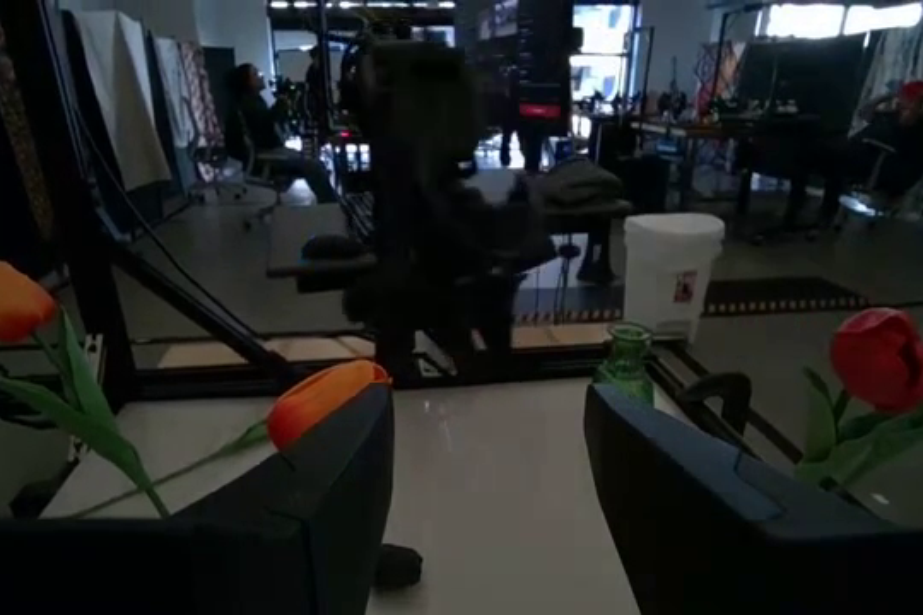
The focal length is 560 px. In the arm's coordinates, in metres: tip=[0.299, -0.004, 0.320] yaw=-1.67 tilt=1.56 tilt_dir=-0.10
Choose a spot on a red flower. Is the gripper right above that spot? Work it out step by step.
Red flower: at (884, 364)
Where the gripper would land: below the image
Offset right in the image ≈ 0.156 m
Offset up in the image ≈ 0.092 m
Image right, in the arm's axes = (cos(yaw), sin(yaw)) = (cos(-1.67), sin(-1.67)) = (-0.099, -0.995)
Image up, in the arm's axes = (-sin(yaw), cos(yaw)) = (0.995, -0.099)
Move = offset right · image right + offset up · image up = 0.156 · (-0.099, -0.995) + 0.092 · (0.995, -0.099) = (0.076, -0.164) m
Goal = tip + move = (0.299, -0.004) + (0.076, -0.164) = (0.375, -0.168) m
Length of the move = √(0.076² + (-0.164)²) = 0.181 m
Lined up (within 0.02 m)? 0.181 ≥ 0.02, so no
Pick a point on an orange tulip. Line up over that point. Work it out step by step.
Orange tulip: at (11, 304)
Where the gripper would land: below the image
Offset right in the image ≈ -0.239 m
Offset up in the image ≈ 0.174 m
Image right, in the arm's axes = (cos(yaw), sin(yaw)) = (cos(-1.67), sin(-1.67)) = (-0.099, -0.995)
Image up, in the arm's axes = (-sin(yaw), cos(yaw)) = (0.995, -0.099)
Move = offset right · image right + offset up · image up = -0.239 · (-0.099, -0.995) + 0.174 · (0.995, -0.099) = (0.197, 0.221) m
Goal = tip + move = (0.299, -0.004) + (0.197, 0.221) = (0.496, 0.217) m
Length of the move = √(0.197² + 0.221²) = 0.296 m
Lined up before moving (within 0.02 m)? 0.296 ≥ 0.02, so no
